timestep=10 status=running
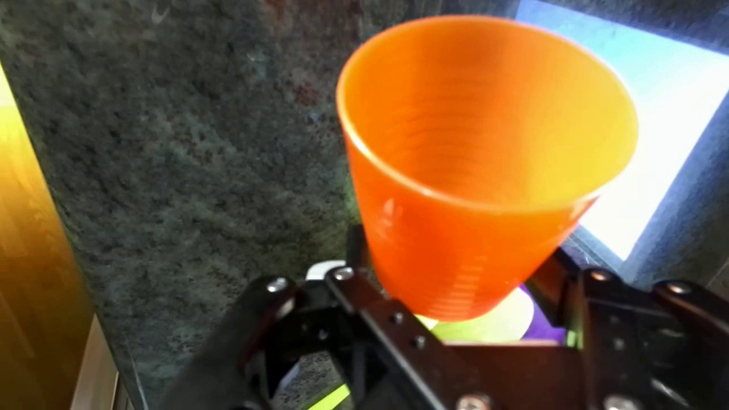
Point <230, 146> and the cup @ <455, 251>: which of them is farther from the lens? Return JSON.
{"result": "point <230, 146>"}
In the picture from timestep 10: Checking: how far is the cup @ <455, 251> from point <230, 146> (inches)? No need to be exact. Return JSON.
{"result_in": 6}
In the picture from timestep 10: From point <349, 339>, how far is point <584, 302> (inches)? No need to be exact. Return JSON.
{"result_in": 3}
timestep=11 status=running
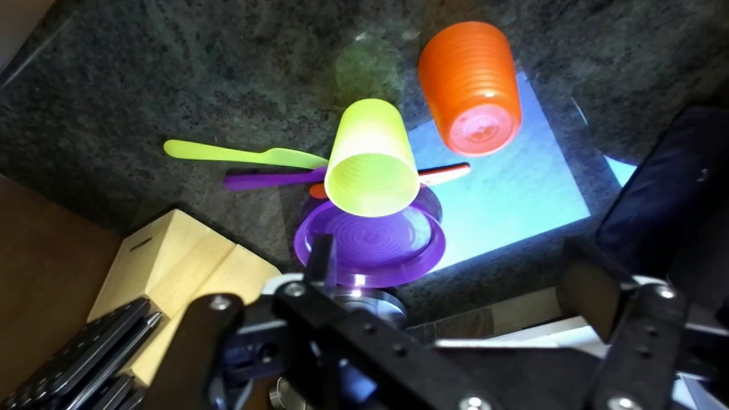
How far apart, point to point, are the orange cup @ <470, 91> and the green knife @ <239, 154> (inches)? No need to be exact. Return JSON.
{"result_in": 10}
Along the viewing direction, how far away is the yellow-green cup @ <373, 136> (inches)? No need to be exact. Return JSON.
{"result_in": 13}
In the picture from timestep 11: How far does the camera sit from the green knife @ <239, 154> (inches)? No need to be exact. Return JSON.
{"result_in": 17}
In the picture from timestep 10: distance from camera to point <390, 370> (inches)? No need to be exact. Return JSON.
{"result_in": 3}
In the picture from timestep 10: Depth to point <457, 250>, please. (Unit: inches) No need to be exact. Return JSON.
{"result_in": 4}
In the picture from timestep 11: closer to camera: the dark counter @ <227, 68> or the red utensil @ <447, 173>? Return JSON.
{"result": "dark counter"}
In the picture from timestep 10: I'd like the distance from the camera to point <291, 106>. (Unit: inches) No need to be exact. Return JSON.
{"result_in": 9}
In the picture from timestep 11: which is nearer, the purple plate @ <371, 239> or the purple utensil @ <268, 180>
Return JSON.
{"result": "purple utensil"}
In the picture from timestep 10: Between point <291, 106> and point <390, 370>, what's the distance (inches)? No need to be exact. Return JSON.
{"result_in": 7}
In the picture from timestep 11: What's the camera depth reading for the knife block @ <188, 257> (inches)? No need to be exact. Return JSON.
{"result_in": 18}
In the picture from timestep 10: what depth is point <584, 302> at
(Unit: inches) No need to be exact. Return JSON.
{"result_in": 5}
